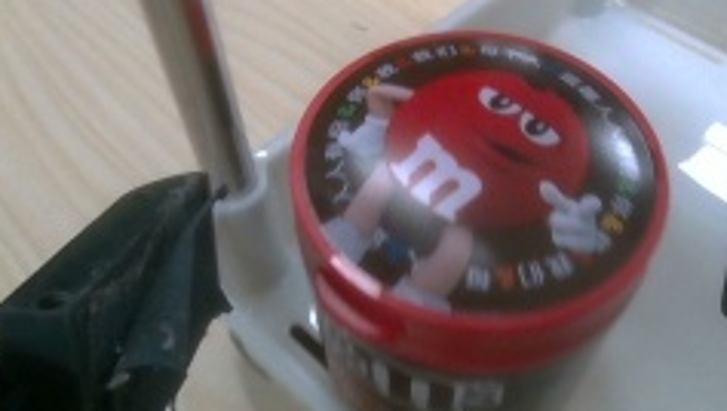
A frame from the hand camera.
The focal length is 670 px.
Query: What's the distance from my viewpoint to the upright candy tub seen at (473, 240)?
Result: I'd say 4.1 inches.
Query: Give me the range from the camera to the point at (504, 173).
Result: Maybe 4.3 inches.
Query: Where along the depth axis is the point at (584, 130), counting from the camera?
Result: Somewhere near 4.5 inches.
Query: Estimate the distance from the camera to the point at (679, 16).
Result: About 9.6 inches.
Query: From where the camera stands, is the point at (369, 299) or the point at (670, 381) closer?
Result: Looks like the point at (369, 299).
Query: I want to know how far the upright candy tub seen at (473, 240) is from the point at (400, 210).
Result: About 0.5 inches apart.
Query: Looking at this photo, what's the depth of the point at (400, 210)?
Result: I'd say 4.2 inches.
